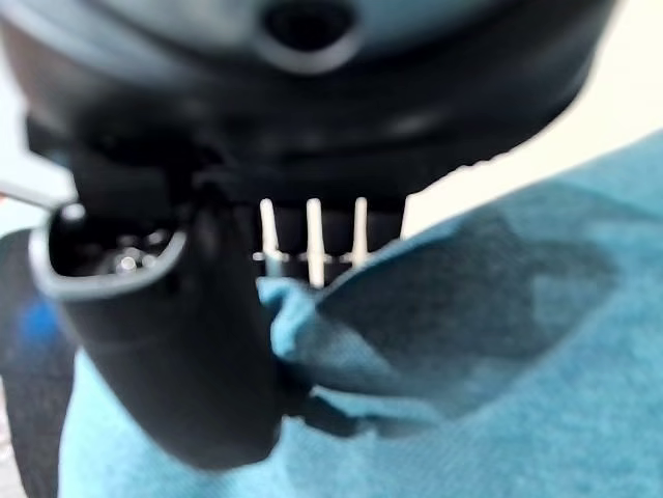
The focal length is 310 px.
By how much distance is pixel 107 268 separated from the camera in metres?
0.06

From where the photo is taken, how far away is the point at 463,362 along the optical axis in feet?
0.36

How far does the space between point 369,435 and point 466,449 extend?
0.109 ft

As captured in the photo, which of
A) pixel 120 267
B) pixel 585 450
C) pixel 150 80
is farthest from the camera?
pixel 585 450

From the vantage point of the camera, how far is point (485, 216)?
11.8cm

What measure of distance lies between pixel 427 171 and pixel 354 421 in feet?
0.30

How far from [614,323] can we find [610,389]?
0.066 feet

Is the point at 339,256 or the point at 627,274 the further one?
the point at 339,256

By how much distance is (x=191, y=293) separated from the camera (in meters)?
0.06

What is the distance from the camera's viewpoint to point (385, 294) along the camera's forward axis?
118mm

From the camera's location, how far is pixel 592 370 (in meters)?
0.09

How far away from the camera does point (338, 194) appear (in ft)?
0.25

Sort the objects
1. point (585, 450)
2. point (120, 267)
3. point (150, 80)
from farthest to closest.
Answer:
point (585, 450)
point (120, 267)
point (150, 80)

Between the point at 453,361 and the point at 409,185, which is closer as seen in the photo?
the point at 409,185

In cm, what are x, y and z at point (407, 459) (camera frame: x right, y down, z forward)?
(2.8, 7.1, 11.2)

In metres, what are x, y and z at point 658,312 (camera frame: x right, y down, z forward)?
(0.099, 0.016, 0.092)

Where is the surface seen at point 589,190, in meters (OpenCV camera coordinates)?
(0.090, -0.024, 0.107)

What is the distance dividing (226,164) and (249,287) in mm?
29

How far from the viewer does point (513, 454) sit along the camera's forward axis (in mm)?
95

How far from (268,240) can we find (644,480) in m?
0.14

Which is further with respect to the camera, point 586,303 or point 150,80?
point 586,303

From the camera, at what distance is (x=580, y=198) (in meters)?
0.11
